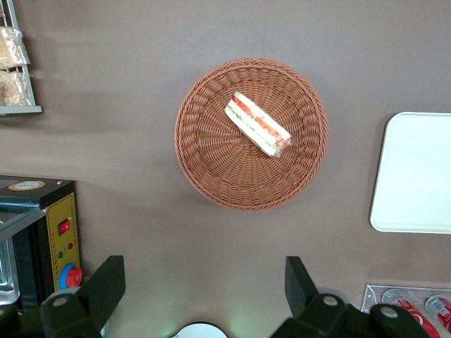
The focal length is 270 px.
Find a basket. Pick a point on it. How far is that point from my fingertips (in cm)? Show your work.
Where the fingertips would meet: pixel (207, 260), depth ≈ 16.3 cm
Basket: pixel (221, 162), depth ≈ 58.0 cm
Forward = object depth - fingertip depth = 58.0 - 16.3 = 41.7 cm
Right of the fingertips ≈ 0.0 cm
Down from the fingertips ≈ -7.4 cm
Total distance = sqrt(forward^2 + right^2 + down^2) = sqrt(41.7^2 + 0.0^2 + (-7.4)^2) = 42.4 cm
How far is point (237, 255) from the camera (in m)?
0.648
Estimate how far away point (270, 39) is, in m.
0.529
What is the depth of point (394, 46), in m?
0.527
